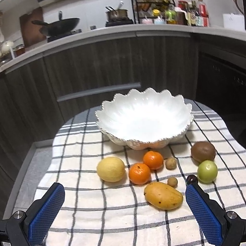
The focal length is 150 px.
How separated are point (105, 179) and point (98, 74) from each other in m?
0.757

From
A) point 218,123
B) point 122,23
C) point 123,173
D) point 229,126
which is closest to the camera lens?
point 123,173

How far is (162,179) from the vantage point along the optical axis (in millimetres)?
296

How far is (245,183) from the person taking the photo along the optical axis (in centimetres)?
23.3

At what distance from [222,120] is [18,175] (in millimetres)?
1267

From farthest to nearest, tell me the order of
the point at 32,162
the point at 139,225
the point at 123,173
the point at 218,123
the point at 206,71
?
the point at 32,162, the point at 206,71, the point at 218,123, the point at 123,173, the point at 139,225

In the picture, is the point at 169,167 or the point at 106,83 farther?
the point at 106,83

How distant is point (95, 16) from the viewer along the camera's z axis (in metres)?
1.106

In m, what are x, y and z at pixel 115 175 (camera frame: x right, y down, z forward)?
(-0.016, 0.104, 0.282)

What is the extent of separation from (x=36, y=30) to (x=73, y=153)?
1.419 m

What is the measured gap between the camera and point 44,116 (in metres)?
1.022

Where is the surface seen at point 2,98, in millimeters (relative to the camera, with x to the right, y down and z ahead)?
(-854, -212, 790)

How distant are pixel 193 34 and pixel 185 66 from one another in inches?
9.30

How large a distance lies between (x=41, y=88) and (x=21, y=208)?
84.4 centimetres

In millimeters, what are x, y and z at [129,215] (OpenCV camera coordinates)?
(12, 169, 235)

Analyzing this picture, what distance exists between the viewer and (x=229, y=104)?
0.613m

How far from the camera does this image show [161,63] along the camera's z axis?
881 mm

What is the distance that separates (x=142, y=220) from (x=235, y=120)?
2.178 feet

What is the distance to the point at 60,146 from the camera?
0.434m

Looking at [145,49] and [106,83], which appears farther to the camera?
[106,83]

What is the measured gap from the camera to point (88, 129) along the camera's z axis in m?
0.488

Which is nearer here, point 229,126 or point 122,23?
point 229,126

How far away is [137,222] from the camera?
219 mm
